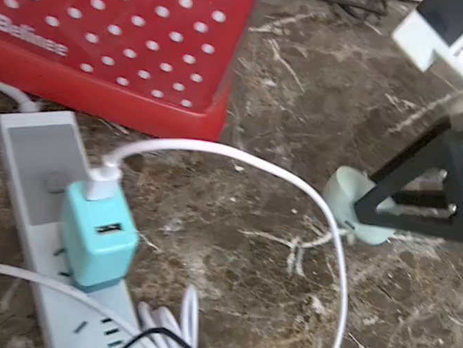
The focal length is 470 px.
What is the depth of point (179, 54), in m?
0.303
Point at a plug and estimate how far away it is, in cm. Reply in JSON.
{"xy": [100, 238], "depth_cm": 22.2}
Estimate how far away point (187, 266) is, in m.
0.321
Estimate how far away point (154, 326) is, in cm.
25.3
